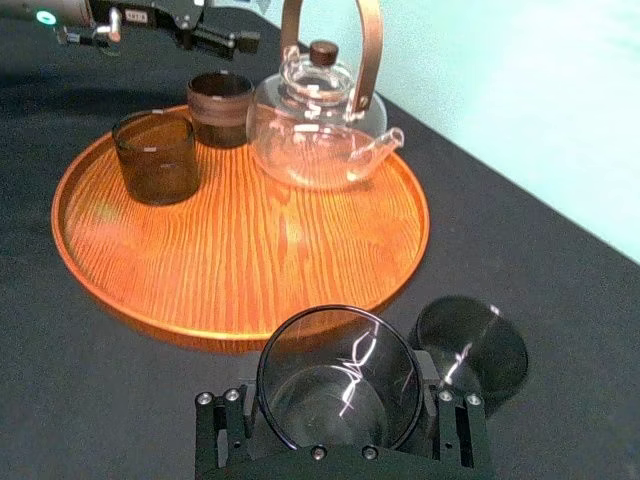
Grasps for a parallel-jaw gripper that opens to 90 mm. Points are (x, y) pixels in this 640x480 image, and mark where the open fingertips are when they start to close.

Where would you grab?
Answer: [[106, 166], [208, 154]]

